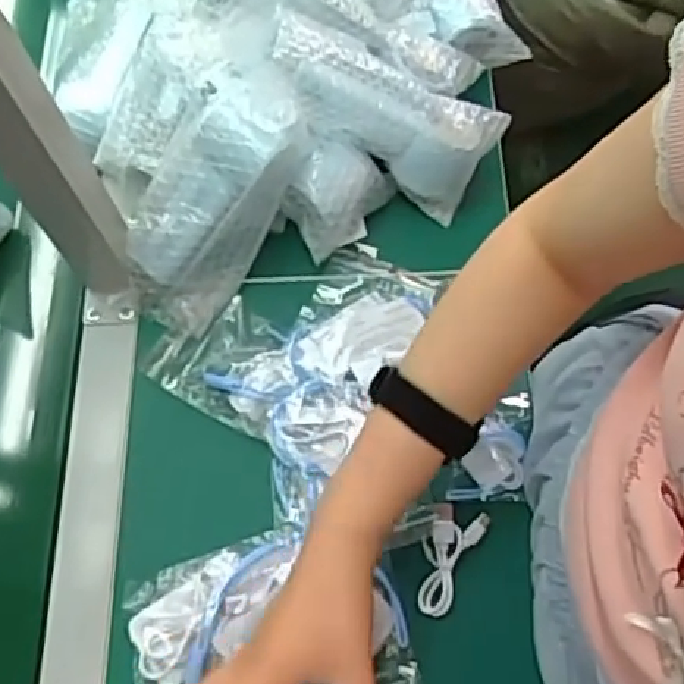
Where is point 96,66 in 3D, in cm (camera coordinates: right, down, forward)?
(-20.2, -22.7, 66.9)

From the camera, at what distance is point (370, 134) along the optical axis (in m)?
0.609

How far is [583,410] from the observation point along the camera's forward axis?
0.499m

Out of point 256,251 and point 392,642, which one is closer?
point 392,642

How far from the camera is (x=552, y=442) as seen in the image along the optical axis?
1.697ft

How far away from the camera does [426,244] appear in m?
0.656

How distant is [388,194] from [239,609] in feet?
1.088

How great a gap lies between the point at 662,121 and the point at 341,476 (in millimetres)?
255

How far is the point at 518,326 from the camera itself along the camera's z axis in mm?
431

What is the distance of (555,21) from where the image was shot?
120.5 centimetres

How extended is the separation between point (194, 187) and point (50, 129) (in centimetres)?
12.2

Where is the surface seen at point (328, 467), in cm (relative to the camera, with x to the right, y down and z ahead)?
(-0.9, 8.3, 56.5)

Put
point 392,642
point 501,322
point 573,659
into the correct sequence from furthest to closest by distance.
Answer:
point 392,642 > point 573,659 > point 501,322

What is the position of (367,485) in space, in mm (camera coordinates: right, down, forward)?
(14, 76, 448)

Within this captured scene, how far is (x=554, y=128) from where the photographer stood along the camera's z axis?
4.820 feet

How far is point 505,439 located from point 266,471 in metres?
0.171

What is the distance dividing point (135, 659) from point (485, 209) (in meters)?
0.409

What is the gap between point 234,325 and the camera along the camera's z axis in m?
0.636

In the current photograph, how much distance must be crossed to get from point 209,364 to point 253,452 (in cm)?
7.6

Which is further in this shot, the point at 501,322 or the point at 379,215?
the point at 379,215

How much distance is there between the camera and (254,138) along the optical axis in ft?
1.822

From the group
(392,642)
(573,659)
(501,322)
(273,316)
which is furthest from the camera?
(273,316)
